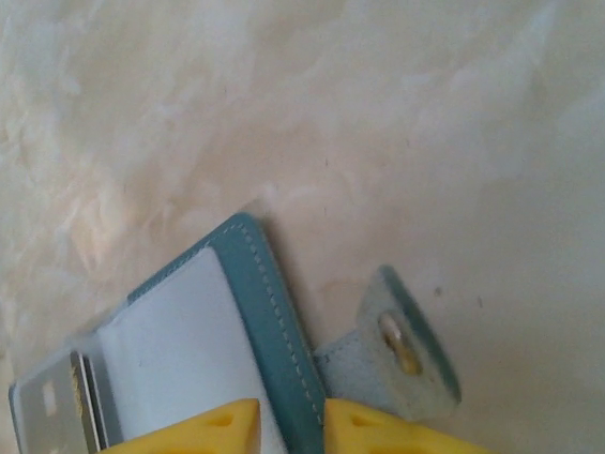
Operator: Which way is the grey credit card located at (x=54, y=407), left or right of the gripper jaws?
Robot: Left
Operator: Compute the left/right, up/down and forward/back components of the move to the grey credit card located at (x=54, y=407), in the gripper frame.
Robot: Left 3.3 inches / down 1.5 inches / forward 1.7 inches
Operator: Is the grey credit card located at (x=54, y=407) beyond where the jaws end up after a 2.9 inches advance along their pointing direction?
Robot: No
